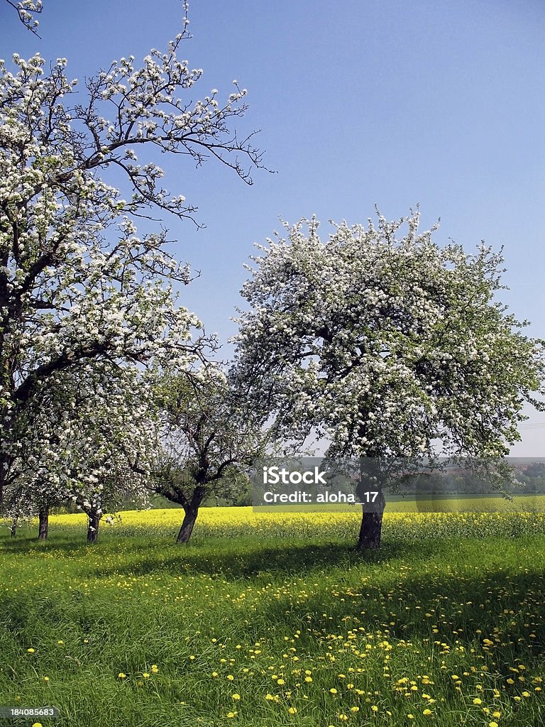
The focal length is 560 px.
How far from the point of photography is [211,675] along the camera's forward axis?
809cm

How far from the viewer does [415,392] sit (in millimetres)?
16719

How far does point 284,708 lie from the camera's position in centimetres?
701

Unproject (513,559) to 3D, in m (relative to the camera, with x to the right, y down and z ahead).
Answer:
(7.04, 5.72, 16.23)

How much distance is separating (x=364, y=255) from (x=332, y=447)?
24.4 ft

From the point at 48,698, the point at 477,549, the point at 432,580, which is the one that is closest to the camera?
the point at 48,698

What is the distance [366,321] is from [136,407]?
32.2 feet

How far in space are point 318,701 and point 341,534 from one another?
81.3 ft

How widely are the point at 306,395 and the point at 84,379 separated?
7593 millimetres

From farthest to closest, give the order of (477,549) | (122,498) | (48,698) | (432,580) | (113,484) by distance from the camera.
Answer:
(122,498), (113,484), (477,549), (432,580), (48,698)

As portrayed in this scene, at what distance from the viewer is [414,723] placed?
645 centimetres

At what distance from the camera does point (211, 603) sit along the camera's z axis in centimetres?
1284

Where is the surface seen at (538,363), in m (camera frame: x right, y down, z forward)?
(9.41, -0.01, 19.66)

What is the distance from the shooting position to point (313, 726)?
21.1 feet

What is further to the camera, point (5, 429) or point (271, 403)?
point (271, 403)

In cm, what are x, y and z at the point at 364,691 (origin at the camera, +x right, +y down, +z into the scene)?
(123, 438, 742)

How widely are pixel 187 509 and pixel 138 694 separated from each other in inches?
859

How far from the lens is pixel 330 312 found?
63.5ft

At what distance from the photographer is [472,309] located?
19.5 meters

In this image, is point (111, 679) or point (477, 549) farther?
point (477, 549)

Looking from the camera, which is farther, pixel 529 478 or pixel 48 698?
pixel 529 478

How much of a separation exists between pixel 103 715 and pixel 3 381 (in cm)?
598

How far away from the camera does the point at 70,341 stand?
10281 millimetres
